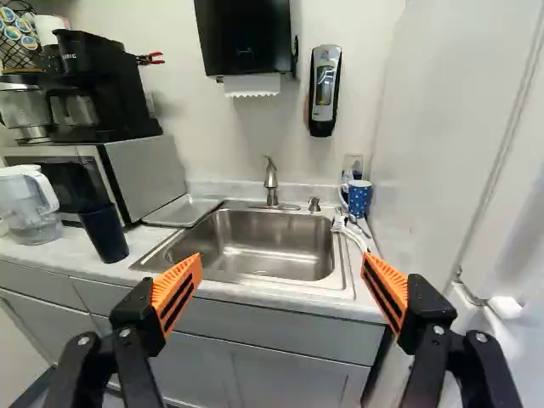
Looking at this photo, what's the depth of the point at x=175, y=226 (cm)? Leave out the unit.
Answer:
79.9
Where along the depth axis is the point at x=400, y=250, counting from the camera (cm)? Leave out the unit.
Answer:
47.2
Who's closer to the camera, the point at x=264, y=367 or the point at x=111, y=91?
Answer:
point at x=264, y=367
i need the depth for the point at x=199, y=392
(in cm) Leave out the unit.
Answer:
76.9
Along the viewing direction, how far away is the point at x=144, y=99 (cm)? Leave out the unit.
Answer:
81.5
